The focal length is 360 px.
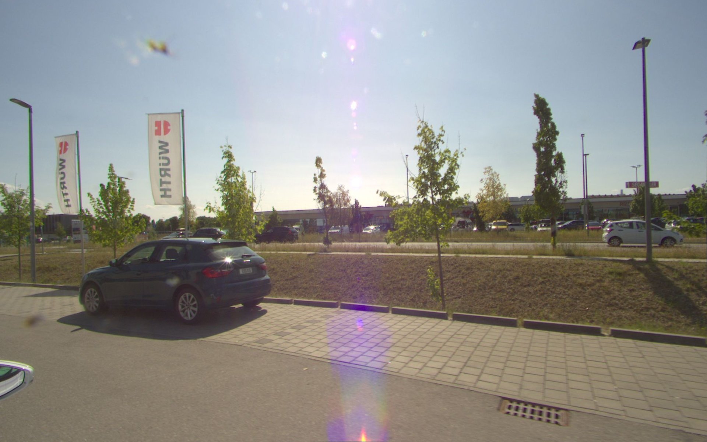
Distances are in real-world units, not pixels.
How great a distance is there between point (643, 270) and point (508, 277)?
12.9 feet

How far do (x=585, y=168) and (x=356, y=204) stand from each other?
26.9 metres

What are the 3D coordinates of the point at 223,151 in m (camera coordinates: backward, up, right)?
(-13.99, 2.84, -5.05)

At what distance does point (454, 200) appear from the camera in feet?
34.5

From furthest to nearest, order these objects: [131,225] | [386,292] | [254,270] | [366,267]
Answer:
[131,225] > [366,267] > [386,292] > [254,270]

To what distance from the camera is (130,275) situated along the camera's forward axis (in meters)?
6.63

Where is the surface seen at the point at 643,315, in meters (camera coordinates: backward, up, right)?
(-9.90, -2.30, 7.92)

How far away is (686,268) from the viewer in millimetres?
11005

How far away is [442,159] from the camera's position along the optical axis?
10.7 metres

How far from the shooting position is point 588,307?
416 inches

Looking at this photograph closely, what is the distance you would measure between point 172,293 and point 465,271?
34.2 feet

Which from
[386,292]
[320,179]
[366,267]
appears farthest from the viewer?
[320,179]

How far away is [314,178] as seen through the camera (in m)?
22.7

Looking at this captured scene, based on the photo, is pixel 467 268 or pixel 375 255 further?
pixel 375 255

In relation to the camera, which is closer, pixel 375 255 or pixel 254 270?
pixel 254 270

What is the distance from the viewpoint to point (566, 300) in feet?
36.3

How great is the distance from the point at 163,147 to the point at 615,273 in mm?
17911

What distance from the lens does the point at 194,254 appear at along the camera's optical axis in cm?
627

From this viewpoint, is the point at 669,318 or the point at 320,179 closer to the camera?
the point at 669,318

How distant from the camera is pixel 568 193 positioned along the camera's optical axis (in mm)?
16509

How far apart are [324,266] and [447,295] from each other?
578cm

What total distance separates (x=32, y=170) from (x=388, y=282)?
1326 centimetres

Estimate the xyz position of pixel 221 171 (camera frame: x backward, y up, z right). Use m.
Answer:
(-13.88, 2.07, -5.11)
